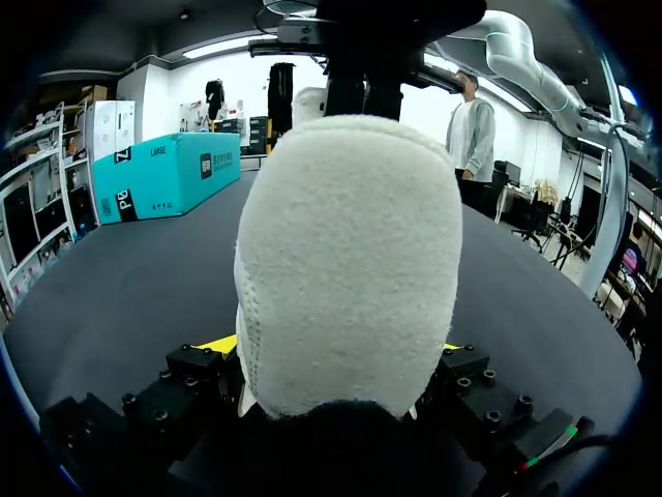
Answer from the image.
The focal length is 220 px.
* **the point at (171, 303) distance from lens:** 148 millimetres
* **the point at (495, 196) distance from lens:** 2255 millimetres
* **the point at (218, 237) distance from lens:** 263 millimetres
* **the point at (463, 337) distance from lens:** 135 millimetres
* **the point at (298, 376) distance from lens:** 52 millimetres
* **the point at (194, 220) distance from lens:** 319 millimetres
* **3D dist the point at (463, 337) to the point at (298, 376):** 143 millimetres
